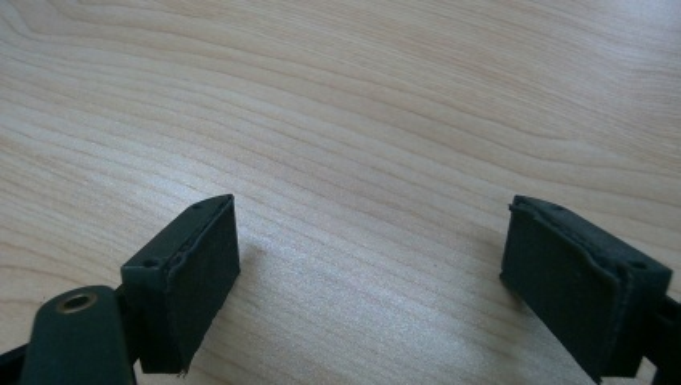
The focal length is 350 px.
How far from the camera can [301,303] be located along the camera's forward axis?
9.7 cm

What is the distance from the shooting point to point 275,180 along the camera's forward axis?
0.380 ft

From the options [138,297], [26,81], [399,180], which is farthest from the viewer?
[26,81]

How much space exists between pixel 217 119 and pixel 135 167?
0.106ft

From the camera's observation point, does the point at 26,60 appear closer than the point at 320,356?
No

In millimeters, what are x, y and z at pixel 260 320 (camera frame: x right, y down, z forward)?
(-21, 35, 95)

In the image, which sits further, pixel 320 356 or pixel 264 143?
pixel 264 143

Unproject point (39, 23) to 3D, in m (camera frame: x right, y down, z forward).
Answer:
(-0.136, -0.076, 0.157)

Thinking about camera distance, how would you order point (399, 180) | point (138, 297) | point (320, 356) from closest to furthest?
point (138, 297) < point (320, 356) < point (399, 180)

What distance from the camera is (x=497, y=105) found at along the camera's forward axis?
0.131 metres

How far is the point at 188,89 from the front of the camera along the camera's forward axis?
0.136 m

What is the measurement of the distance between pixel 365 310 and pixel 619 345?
2.17 inches

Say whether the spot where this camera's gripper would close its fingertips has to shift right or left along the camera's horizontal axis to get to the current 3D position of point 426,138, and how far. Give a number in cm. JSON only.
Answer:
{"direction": "right", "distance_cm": 2.2}

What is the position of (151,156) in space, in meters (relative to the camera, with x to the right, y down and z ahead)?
(-0.065, -0.012, 0.121)

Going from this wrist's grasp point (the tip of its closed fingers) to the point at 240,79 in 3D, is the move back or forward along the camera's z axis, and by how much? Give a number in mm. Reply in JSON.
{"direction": "forward", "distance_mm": 26}

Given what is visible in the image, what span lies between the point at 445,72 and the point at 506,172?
4.9 centimetres

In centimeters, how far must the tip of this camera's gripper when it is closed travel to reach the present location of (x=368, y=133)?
3.0

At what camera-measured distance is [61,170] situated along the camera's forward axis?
118mm

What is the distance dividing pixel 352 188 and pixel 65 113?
4.45 inches

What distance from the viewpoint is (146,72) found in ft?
0.463

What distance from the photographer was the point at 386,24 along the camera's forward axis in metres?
0.154

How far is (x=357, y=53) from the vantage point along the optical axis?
0.145 m

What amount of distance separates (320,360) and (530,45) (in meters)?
0.148

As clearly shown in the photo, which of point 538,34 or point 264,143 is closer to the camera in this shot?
point 264,143

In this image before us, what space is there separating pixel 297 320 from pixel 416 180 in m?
0.057

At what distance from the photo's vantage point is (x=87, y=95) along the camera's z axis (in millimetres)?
135

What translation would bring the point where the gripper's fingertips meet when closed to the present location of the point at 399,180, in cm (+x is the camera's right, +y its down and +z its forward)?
(1.1, -1.0, 0.3)
